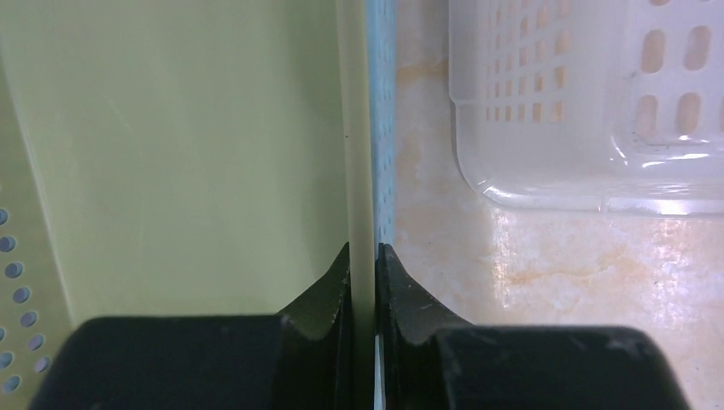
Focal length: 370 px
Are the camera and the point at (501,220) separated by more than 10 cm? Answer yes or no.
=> Yes.
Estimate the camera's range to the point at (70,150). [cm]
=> 19.6 cm.
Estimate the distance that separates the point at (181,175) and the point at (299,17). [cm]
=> 10.1 cm.
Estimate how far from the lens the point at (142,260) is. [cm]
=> 20.8 cm.
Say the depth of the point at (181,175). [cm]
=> 19.4 cm.
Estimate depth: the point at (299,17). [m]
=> 0.171 m.
